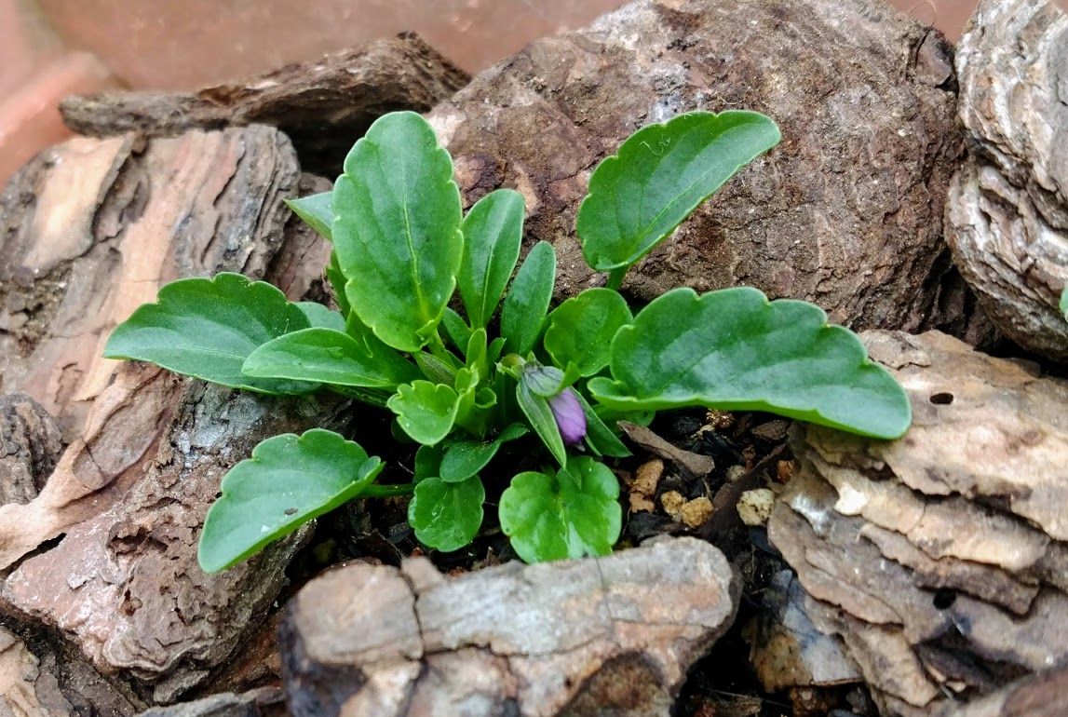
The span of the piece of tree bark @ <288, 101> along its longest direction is 65 millimeters.
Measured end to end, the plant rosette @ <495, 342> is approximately 86 millimeters.
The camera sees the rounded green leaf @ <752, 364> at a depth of 138 millimeters.
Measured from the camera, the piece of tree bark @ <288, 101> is 207 millimeters away.
